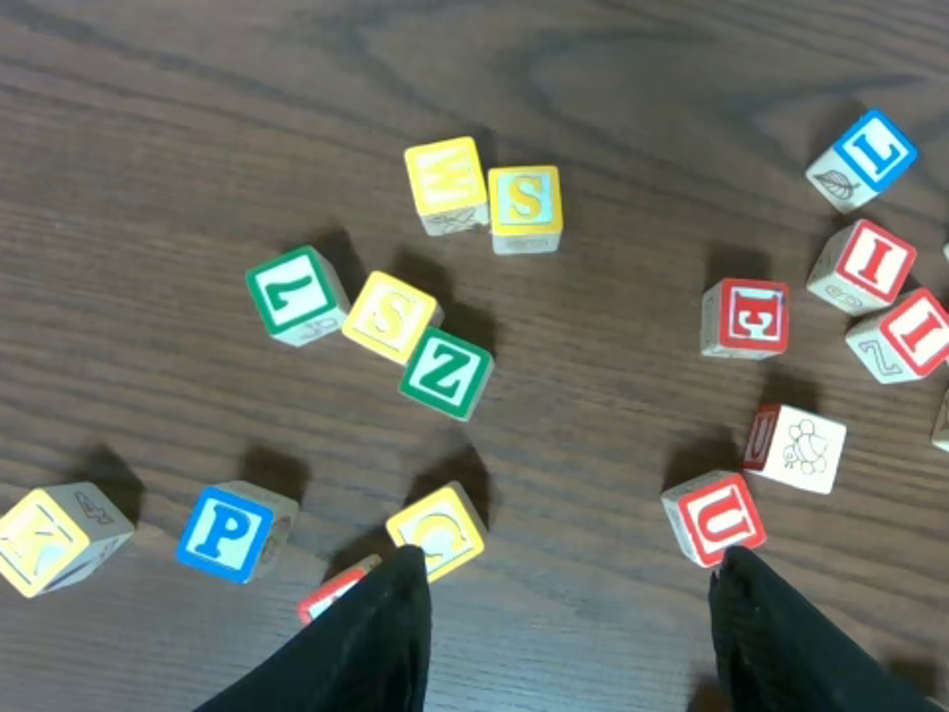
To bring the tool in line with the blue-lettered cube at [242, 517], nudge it left.
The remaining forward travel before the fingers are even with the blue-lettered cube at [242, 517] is 4.9 inches.
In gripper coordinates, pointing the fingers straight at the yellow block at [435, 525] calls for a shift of 2.0 inches left and 3.9 inches down.
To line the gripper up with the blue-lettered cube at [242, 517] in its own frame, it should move 4.9 inches left and 3.7 inches down.
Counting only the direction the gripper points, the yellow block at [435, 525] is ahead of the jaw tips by 5.0 inches.
